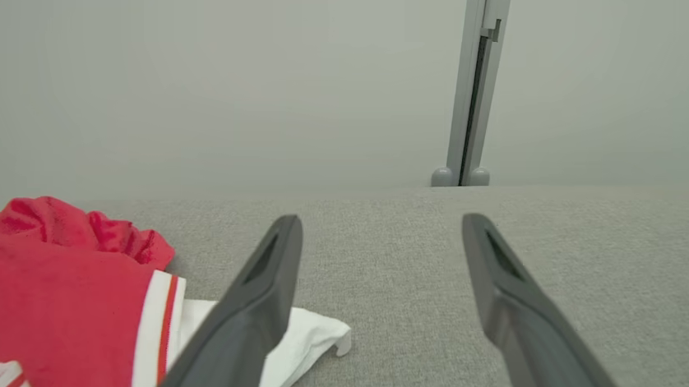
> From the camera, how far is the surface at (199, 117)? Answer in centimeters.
Estimated at 69.6 centimeters.
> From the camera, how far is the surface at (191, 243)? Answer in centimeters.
Estimated at 33.3 centimeters.
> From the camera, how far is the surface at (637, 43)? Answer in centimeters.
Estimated at 62.4 centimeters.
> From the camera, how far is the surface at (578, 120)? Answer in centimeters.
Estimated at 69.3 centimeters.
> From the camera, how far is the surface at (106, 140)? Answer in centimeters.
Estimated at 71.4 centimeters.
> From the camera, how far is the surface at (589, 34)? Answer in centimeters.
Estimated at 62.0 centimeters.
